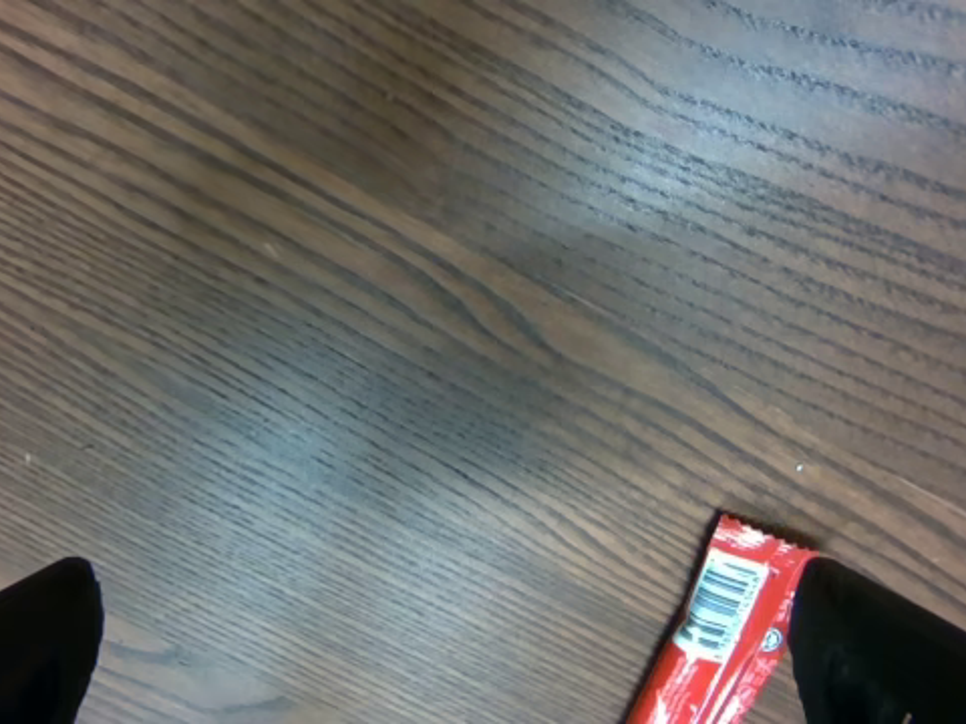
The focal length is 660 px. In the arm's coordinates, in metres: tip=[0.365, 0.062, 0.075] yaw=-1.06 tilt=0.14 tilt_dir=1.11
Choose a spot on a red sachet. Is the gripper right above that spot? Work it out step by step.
Red sachet: pixel (721, 654)
Spot straight below the gripper: (456, 389)
Gap right in the image ~ 0.080 m
Gap up in the image ~ -0.082 m
Image right, in the arm's axes = (cos(yaw), sin(yaw)) = (cos(-1.06), sin(-1.06)) = (0.489, -0.872)
Image up, in the arm's axes = (-sin(yaw), cos(yaw)) = (0.872, 0.489)
Move = gap right * image right + gap up * image up = 0.080 * (0.489, -0.872) + (-0.082) * (0.872, 0.489) = (-0.032, -0.110) m
Target = tip + move = (0.365, 0.062) + (-0.032, -0.110) = (0.333, -0.048) m
Length of the move = sqrt((-0.032)**2 + (-0.110)**2) = 0.115 m
Lined up (within 0.02 m)? 0.115 >= 0.02, so no
